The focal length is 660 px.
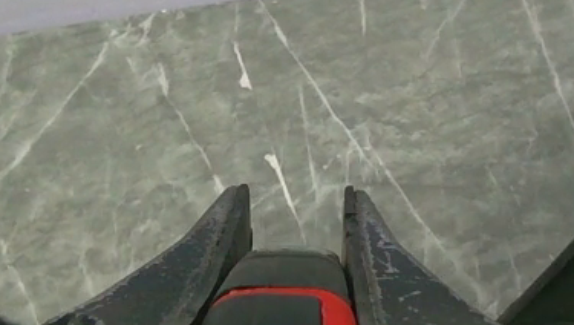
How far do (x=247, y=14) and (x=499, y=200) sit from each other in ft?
0.803

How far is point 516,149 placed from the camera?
46.0 centimetres

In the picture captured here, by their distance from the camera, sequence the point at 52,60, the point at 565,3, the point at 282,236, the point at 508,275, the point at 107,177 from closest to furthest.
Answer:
the point at 282,236 < the point at 508,275 < the point at 107,177 < the point at 52,60 < the point at 565,3

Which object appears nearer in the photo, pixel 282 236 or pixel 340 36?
pixel 282 236

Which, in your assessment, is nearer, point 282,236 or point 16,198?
point 282,236

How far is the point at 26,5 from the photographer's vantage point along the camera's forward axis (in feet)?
1.632

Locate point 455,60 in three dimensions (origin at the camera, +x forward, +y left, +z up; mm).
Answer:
(511, -133, 80)

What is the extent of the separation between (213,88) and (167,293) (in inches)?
15.76

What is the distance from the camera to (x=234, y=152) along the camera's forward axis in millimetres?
448

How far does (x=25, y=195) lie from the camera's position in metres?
0.421

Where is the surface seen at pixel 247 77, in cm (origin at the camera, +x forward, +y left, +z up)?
(49.0, 2.9, 6.3)

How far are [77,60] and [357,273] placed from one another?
0.437 meters

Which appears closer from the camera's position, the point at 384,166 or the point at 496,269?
the point at 496,269

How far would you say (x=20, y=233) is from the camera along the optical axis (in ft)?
1.331

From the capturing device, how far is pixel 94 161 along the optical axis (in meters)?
0.439

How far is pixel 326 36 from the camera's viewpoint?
20.46 inches

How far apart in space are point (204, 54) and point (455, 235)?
22.8cm

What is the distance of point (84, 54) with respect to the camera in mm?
495

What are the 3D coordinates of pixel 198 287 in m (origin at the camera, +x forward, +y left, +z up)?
(0.090, 0.012, -0.016)

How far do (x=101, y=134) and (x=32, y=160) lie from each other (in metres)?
0.046

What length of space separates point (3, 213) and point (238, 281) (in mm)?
359

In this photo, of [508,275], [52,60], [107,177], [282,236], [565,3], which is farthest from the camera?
[565,3]

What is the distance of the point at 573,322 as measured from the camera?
21.9 cm
